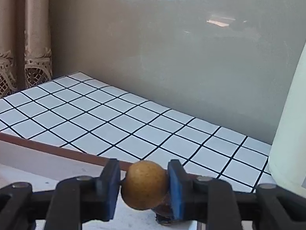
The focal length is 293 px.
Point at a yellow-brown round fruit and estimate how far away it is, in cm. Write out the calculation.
Pixel: (144, 185)
Endpoints: (144, 160), (144, 210)
Size in the image = 210 - 160 = 50 px
Actual size ≈ 2.3 cm
Depth = focal length × actual size / size in the image = 293 × 2.3 / 50 = 13.5 cm
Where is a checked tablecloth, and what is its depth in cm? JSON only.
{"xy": [151, 121], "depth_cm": 46.9}
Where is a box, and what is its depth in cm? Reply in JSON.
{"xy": [21, 144], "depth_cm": 30.8}
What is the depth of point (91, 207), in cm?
9.1
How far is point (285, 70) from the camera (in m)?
0.410
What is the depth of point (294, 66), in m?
0.400
